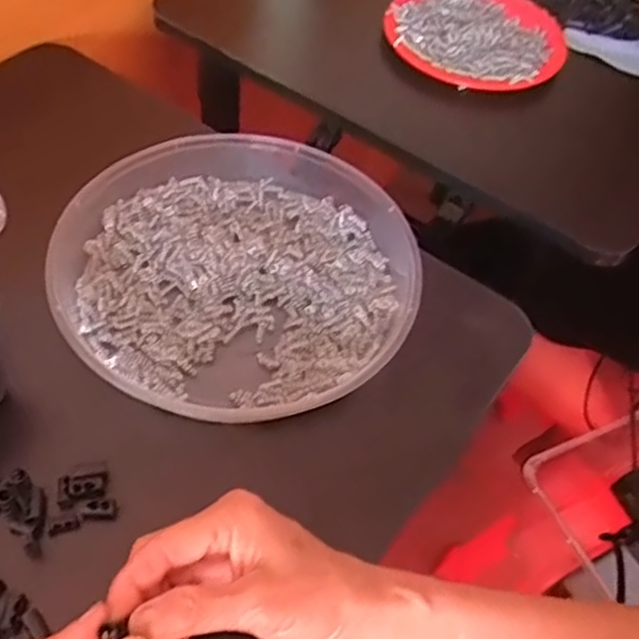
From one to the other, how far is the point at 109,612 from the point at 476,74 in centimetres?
53.8

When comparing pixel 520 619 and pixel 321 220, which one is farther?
pixel 321 220

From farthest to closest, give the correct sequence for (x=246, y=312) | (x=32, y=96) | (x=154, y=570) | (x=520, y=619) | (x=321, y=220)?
(x=32, y=96)
(x=321, y=220)
(x=246, y=312)
(x=520, y=619)
(x=154, y=570)

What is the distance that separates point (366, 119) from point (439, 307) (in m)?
0.36

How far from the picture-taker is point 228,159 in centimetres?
53.1

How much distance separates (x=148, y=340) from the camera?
1.440ft

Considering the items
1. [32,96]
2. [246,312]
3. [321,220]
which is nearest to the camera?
[246,312]

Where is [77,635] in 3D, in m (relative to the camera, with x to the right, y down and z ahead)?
(-0.097, 0.126, 0.270)

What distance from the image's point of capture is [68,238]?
45.5 cm

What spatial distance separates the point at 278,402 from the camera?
1.355 feet

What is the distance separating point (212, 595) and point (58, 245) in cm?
25.7

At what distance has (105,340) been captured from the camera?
1.429 ft

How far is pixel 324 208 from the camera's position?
0.52m

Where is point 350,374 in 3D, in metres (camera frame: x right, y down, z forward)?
(0.019, 0.033, 0.423)

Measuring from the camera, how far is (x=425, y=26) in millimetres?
681

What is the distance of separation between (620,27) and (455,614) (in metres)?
0.62

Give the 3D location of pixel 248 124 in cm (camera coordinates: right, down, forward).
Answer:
(-7.9, -21.6, 78.7)

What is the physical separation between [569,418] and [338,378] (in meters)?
0.68

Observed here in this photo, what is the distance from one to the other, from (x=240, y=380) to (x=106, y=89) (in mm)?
370

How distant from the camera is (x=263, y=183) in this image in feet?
1.77

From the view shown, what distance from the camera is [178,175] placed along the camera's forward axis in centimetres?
52.7

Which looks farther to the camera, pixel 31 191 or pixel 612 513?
pixel 612 513

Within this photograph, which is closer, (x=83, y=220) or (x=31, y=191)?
(x=83, y=220)
